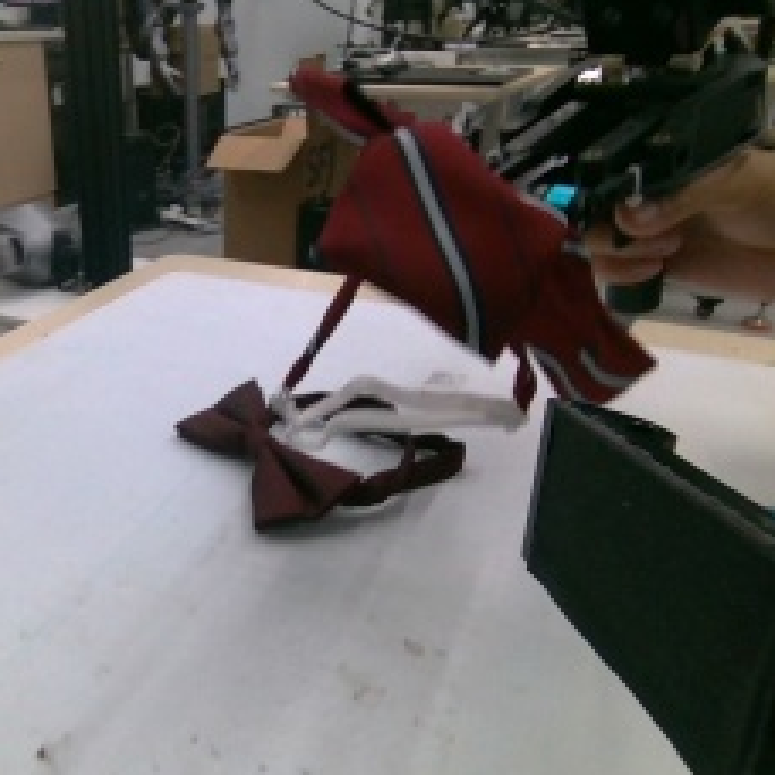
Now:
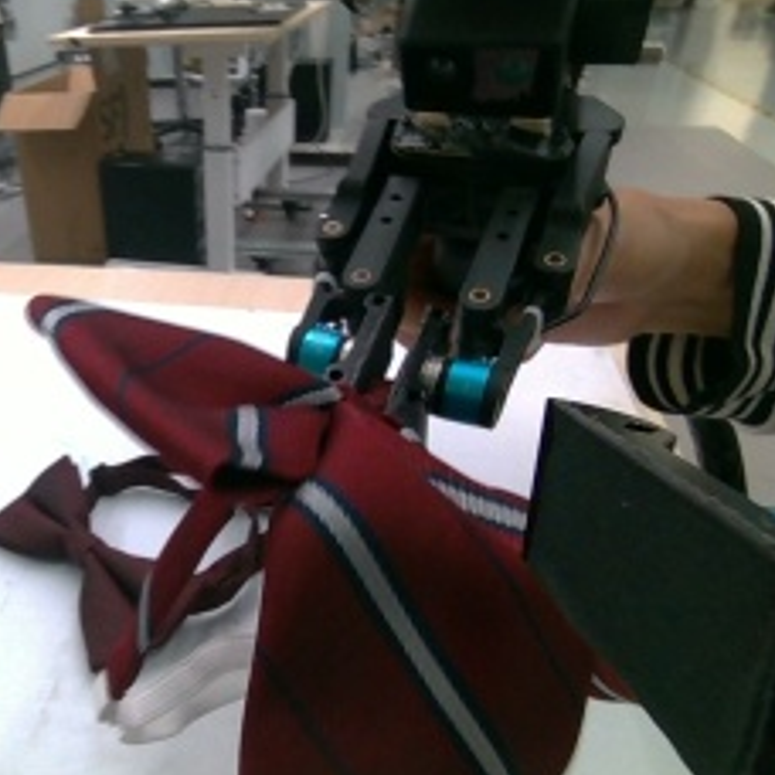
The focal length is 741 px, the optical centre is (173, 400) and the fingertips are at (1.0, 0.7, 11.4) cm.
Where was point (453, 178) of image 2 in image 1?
[613, 103]
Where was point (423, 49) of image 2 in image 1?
[598, 1]
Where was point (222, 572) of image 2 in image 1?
[376, 481]
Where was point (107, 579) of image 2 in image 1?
[277, 465]
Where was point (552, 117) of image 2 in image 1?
[701, 56]
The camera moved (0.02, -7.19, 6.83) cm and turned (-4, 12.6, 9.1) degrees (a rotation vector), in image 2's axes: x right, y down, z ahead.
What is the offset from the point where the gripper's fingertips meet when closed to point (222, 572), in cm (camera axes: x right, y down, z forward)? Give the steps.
Match in image 1: (376, 481)
Lens distortion: small
Corrected for the turn = (376, 481) rotated by (4, -12.6, -9.1) degrees = (214, 408)
Shift in y = 408 - 572 = -164 px
Pixels from centre = 408 - 400 = 8 px
Depth = (focal length * move down - pixels from centre * move ahead) / shift = (741 * (-7.19) - 8 * 6.83) / (-164) = (-5327.79 - 54.64) / (-164) = -5382.43 / (-164) = 32.8 cm
Right of the camera = (x - centre x) * depth / focal length = (222 - 173) * 32.8 / 741 = 2.2 cm
Down from the camera = (y - centre y) * depth / focal length = (572 - 400) * 32.8 / 741 = 7.6 cm
Offset = (right, down, depth) - fingertips = (2.2, 7.6, 32.8) - (1.0, 0.7, 11.4) = (1.2, 6.9, 21.4) cm
Between the fingers? no
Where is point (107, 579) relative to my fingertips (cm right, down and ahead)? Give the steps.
Match in image 1: (277, 465)
Lens distortion: small
Corrected for the turn = (277, 465) rotated by (4, -12.6, -9.1) degrees = (119, 409)
Shift in y = 409 - 579 = -170 px
Pixels from centre = 409 - 400 = 9 px
Depth = (focal length * move down - pixels from centre * move ahead) / shift = (741 * (-7.19) - 9 * 6.83) / (-170) = (-5327.79 - 61.47) / (-170) = -5389.26 / (-170) = 31.7 cm
Right of the camera = (x - centre x) * depth / focal length = (107 - 173) * 31.7 / 741 = -2.8 cm
Down from the camera = (y - centre y) * depth / focal length = (579 - 400) * 31.7 / 741 = 7.7 cm
Offset = (right, down, depth) - fingertips = (-2.8, 7.7, 31.7) - (1.0, 0.7, 11.4) = (-3.8, 7.0, 20.3) cm
Between the fingers? no
